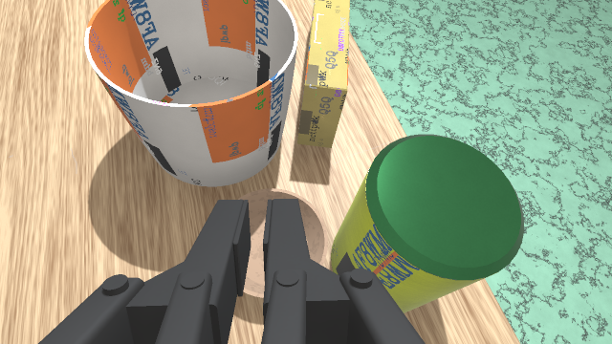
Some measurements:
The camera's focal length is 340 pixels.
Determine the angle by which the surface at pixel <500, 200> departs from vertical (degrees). 90
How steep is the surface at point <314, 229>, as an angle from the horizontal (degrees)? 62
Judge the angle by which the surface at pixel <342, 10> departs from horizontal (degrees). 0
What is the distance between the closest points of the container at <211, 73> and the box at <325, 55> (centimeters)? 0.8
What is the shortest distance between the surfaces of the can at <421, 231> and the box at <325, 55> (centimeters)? 6.6
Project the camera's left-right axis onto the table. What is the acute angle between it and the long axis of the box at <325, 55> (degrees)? 85
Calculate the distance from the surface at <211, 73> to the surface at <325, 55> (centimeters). 11.7
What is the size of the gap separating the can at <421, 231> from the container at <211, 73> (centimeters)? 7.3
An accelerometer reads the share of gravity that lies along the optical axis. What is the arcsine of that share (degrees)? 59
